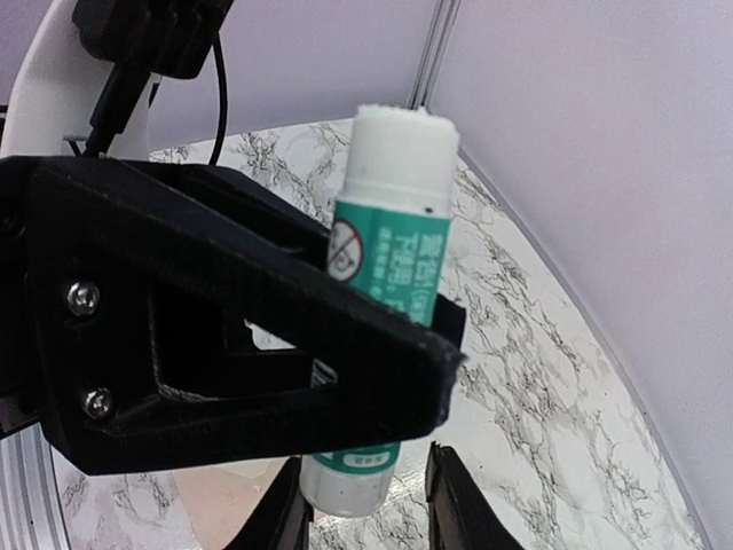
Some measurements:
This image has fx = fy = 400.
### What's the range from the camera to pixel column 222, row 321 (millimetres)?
approx. 97 mm

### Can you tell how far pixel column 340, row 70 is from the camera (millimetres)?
approx. 688 mm

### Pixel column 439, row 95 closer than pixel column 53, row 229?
no

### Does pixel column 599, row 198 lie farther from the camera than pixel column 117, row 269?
yes

